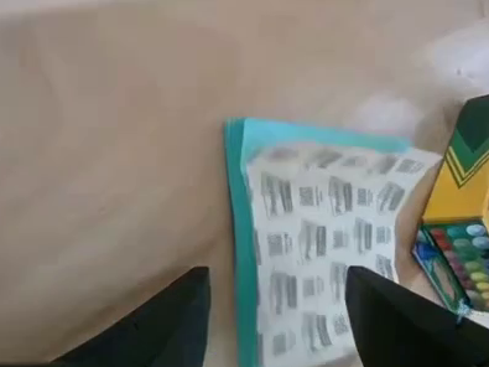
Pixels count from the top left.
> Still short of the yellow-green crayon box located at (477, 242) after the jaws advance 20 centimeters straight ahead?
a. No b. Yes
a
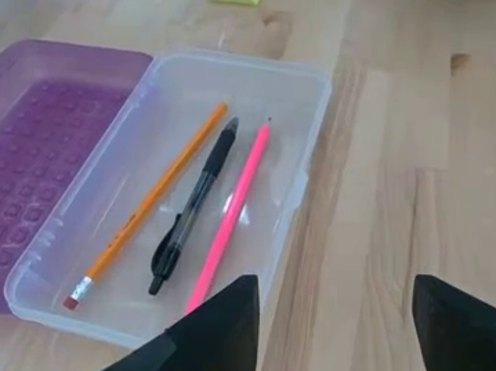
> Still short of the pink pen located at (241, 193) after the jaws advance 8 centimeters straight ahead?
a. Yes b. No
a
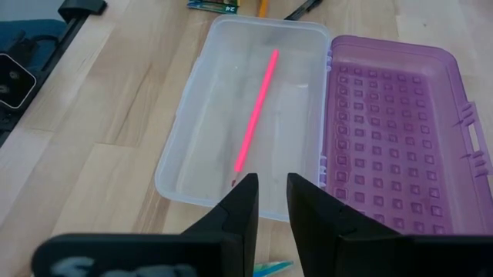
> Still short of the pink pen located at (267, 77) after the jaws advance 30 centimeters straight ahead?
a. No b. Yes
a
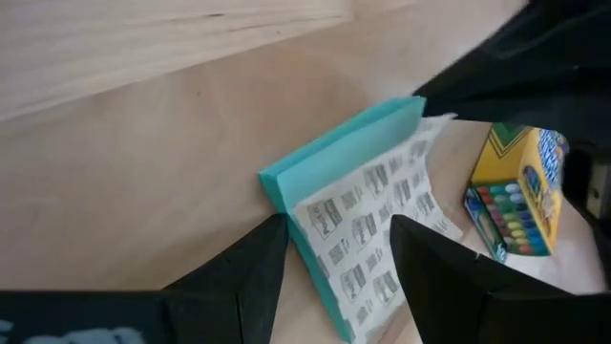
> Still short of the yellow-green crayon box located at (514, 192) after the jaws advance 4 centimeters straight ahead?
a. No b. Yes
b
